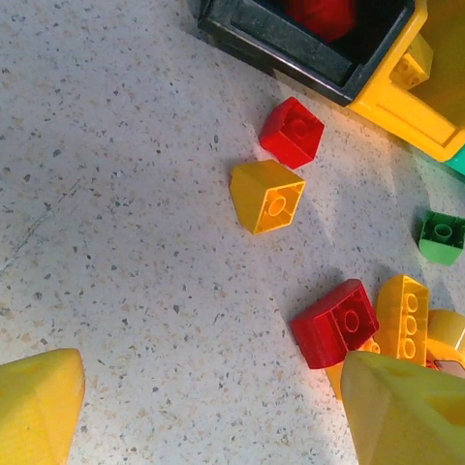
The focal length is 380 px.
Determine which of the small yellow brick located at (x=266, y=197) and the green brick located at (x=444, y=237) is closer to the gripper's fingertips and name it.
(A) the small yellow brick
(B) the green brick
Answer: A
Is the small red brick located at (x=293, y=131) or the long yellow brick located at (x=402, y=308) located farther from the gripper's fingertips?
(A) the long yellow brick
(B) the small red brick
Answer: A
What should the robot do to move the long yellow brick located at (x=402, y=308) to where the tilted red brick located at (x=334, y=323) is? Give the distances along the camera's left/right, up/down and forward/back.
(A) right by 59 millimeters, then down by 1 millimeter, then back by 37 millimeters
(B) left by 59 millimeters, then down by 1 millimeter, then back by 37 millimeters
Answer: B
